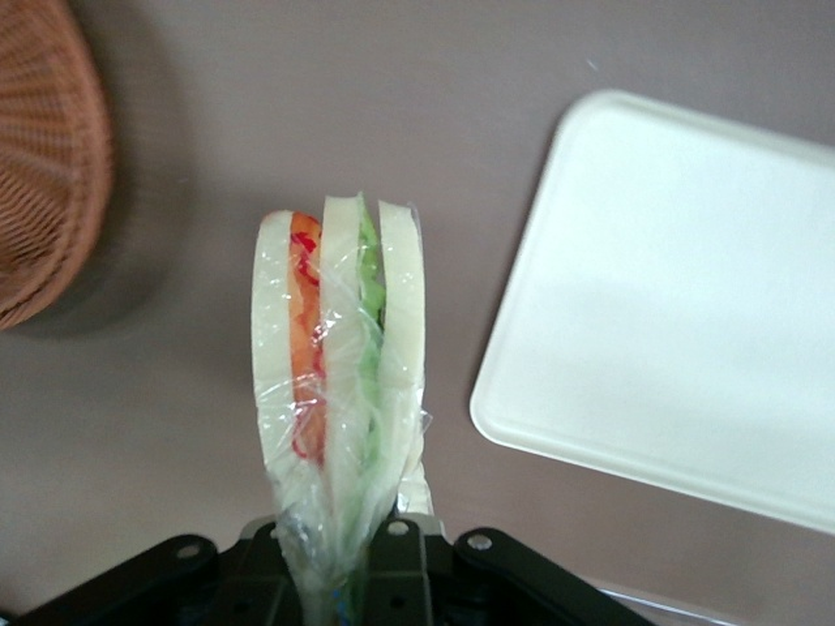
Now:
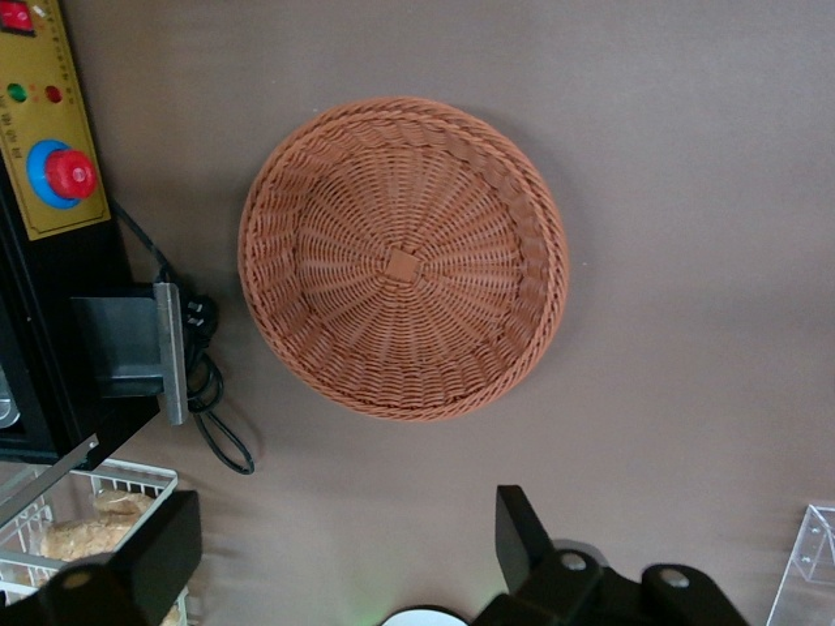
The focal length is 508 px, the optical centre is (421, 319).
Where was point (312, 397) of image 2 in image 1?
out of view
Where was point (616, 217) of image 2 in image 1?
[227, 130]
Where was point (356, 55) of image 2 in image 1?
out of view
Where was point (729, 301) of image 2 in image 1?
hidden
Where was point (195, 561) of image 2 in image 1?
on the gripper
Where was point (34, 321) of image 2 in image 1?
out of view
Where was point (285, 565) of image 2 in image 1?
out of view
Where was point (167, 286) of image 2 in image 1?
out of view
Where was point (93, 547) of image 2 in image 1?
out of view
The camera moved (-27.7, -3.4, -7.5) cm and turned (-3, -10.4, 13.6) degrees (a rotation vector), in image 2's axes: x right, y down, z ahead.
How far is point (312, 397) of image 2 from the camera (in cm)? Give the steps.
In image 1: out of view, so can't triangulate
Depth by eye ≈ 57.3 cm
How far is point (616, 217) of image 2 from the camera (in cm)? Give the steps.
In image 1: (227, 130)
Lens distortion: small
Without the rotation = (227, 130) rotated by (3, 10.4, -13.6) degrees = (284, 150)
Parallax in x = 284 - 616 = -332 px
Pixels from centre = 284 - 421 = -137 px
Depth = (focal length * move right - pixels from centre * move ahead) / parallax = (508 * (-27.7) - (-137) * (-7.5)) / (-332) = (-14071.6 - 1027.5) / (-332) = -15099.1 / (-332) = 45.5 cm
